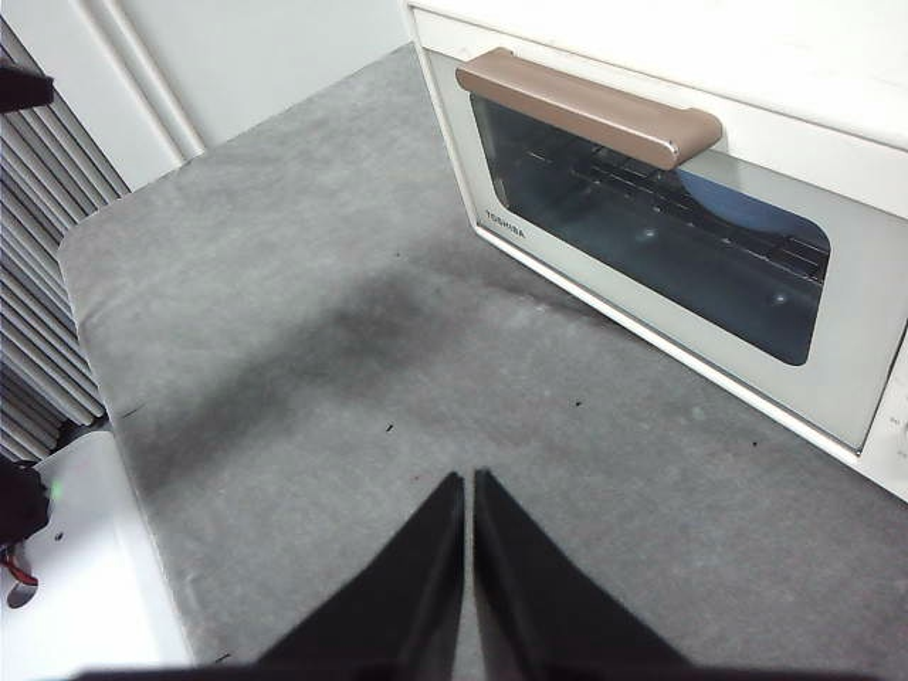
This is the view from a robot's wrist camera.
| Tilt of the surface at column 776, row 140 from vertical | 3 deg |
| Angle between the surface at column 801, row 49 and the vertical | 86 deg |
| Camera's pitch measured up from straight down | 43 deg |
